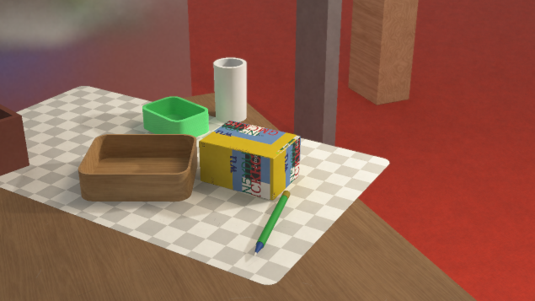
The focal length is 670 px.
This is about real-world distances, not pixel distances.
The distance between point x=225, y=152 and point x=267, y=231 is 5.1 in.
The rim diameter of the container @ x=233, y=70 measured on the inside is 1.5 in.
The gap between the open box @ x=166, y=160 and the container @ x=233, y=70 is 5.1 in.
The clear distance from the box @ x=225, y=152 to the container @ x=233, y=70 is 4.7 in.
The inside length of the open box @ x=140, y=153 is 5.0 in.
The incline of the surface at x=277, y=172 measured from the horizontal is 90°.
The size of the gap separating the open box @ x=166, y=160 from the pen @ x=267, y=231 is 4.2 in.
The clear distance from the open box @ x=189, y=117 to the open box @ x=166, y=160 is 2.0 in.
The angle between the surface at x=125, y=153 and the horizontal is 88°.
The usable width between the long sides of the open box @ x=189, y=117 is 2.3 in.
